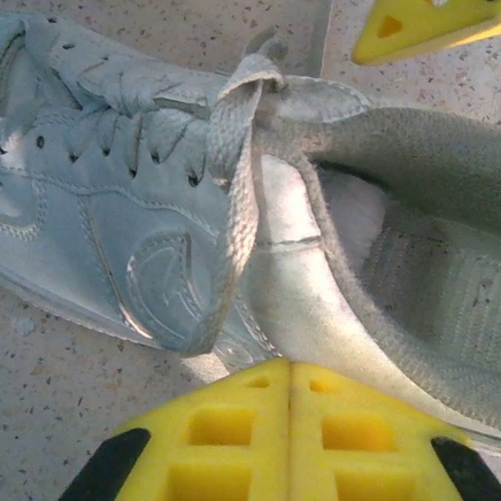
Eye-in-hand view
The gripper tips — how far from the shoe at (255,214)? 39 mm
